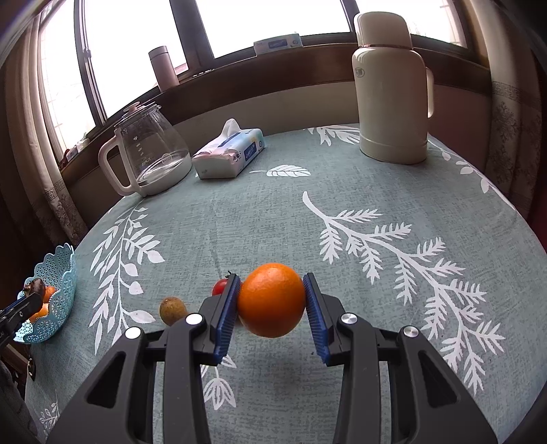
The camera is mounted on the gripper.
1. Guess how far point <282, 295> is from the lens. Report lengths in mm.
around 98 millimeters
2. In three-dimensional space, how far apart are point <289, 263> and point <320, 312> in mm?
around 102 millimeters
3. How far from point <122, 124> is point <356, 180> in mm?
around 448 millimeters
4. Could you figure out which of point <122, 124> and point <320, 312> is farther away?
point <122, 124>
